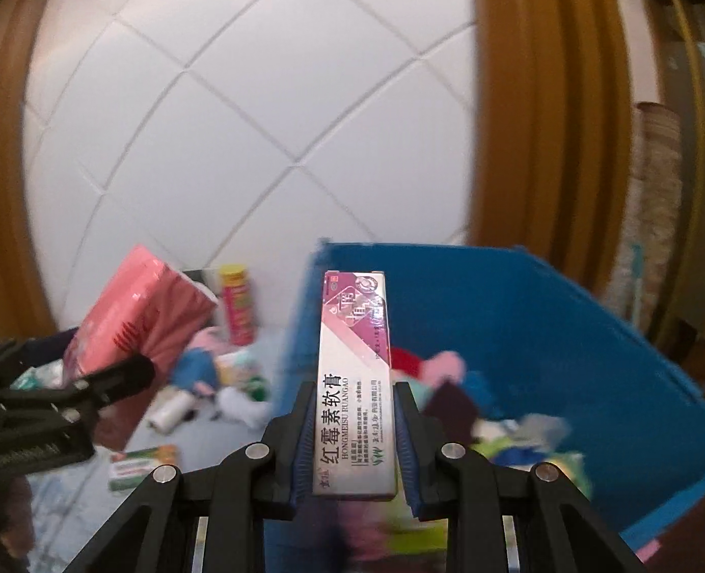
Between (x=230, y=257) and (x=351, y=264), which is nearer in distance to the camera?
(x=351, y=264)

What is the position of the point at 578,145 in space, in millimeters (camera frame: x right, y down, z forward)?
(558, -365, 577)

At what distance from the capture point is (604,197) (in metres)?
0.630

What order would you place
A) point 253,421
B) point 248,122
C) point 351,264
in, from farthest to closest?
1. point 248,122
2. point 351,264
3. point 253,421

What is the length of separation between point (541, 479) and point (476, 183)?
0.760 m

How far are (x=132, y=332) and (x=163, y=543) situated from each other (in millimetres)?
116

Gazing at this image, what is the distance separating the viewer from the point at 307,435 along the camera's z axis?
0.316ft

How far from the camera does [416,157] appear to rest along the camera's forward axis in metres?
0.732

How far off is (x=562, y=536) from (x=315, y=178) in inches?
30.84

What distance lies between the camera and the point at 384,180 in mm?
751

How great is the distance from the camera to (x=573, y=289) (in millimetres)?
396

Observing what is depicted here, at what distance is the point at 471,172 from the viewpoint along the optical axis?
0.748 m

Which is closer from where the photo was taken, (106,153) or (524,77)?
(524,77)

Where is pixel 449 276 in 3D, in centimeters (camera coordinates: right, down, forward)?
(19.3, -2.2, 60.9)

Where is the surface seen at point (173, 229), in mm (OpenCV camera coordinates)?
(-491, -163, 761)

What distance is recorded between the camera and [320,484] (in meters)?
0.100

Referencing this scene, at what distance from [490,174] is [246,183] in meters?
0.588

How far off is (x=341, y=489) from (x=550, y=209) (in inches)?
30.25

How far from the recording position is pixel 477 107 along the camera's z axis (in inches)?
26.62

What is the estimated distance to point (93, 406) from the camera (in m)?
0.088

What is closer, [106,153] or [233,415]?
[233,415]

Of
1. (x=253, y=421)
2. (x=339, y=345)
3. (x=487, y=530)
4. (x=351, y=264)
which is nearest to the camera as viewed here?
(x=487, y=530)

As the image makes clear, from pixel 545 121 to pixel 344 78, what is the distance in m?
0.482
